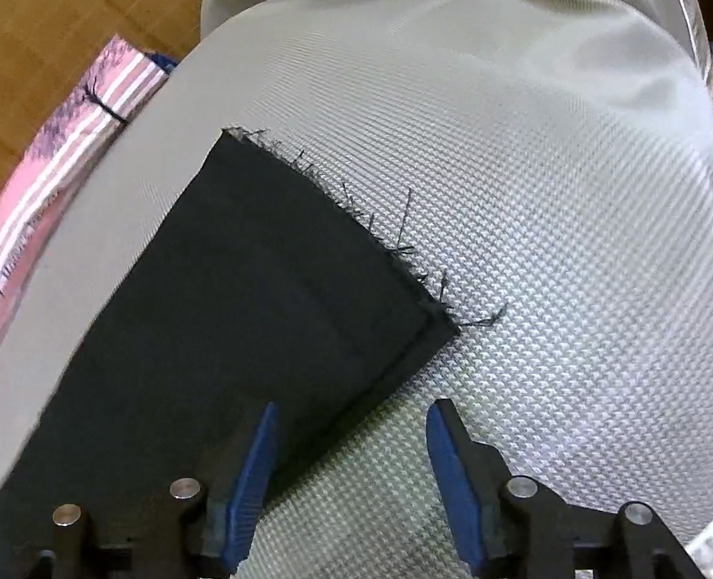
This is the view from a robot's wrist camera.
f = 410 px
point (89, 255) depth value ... 338 mm.
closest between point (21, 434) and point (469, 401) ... Point (469, 401).
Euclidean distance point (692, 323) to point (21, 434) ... 523 mm.
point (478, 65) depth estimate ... 177 mm.
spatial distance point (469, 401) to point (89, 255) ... 370 mm.
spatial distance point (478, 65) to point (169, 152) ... 265 mm.
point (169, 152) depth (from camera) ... 321 mm.
